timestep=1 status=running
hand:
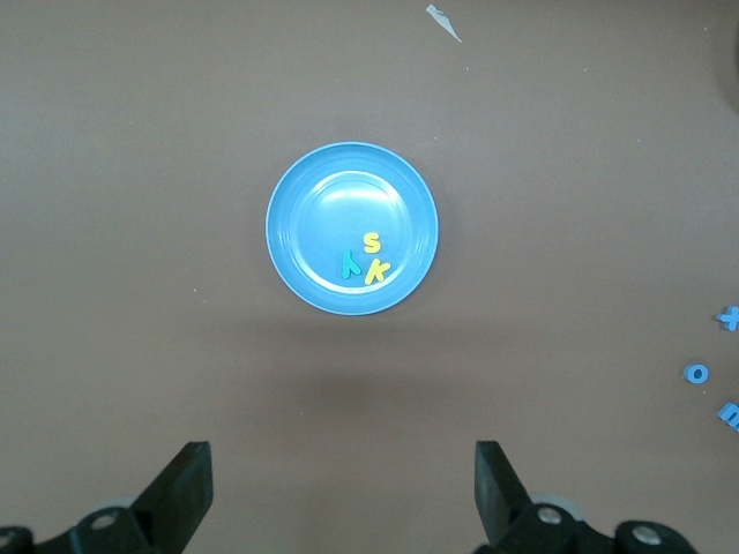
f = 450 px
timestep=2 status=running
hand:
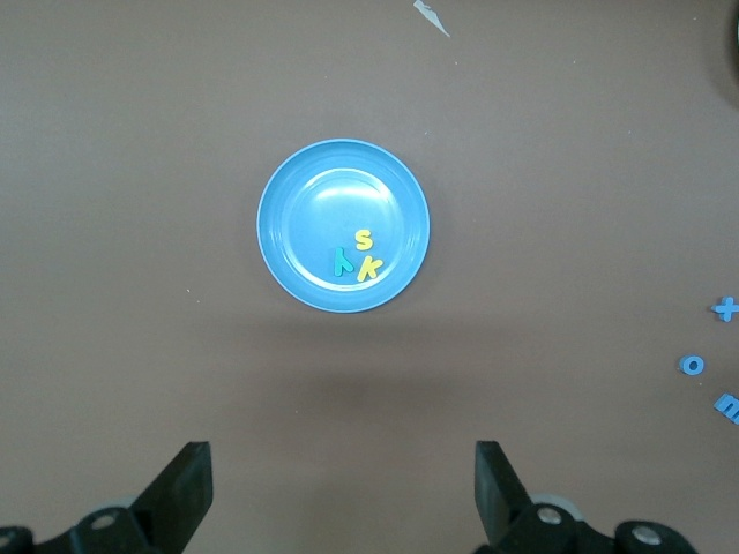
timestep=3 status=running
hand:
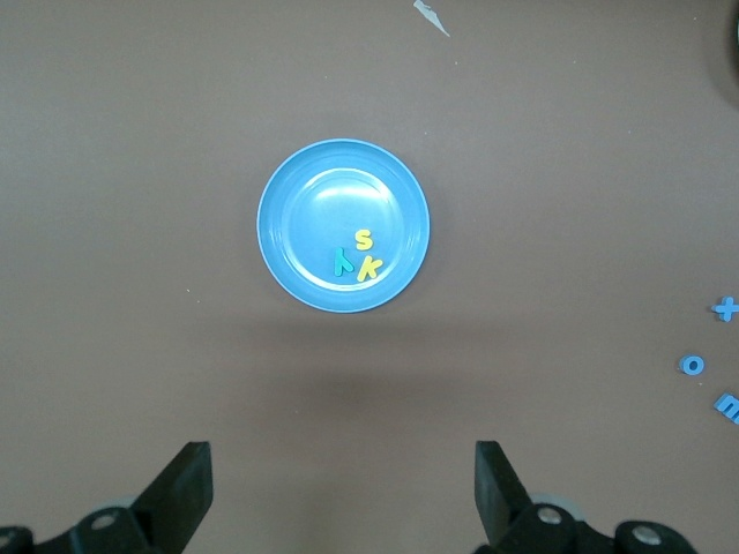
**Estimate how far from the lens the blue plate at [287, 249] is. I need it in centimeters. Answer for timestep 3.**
52.9cm.

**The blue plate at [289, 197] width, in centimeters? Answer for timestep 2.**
19.8cm.

